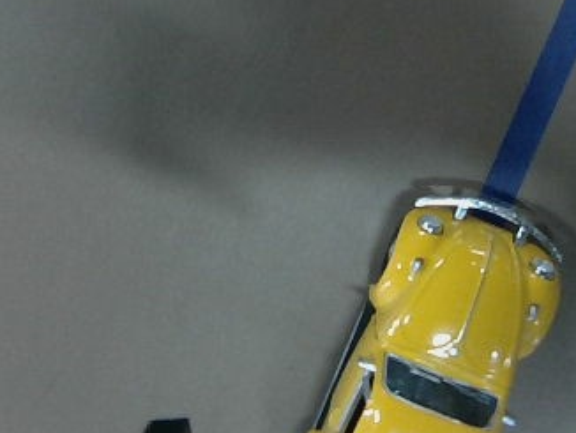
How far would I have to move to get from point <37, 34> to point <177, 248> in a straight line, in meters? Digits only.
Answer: 0.068
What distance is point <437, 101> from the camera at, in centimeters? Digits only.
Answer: 20.8
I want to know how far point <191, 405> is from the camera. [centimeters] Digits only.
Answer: 24.3
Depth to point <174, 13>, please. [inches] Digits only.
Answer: 8.4
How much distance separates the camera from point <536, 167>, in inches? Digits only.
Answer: 8.3
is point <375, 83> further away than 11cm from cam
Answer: yes
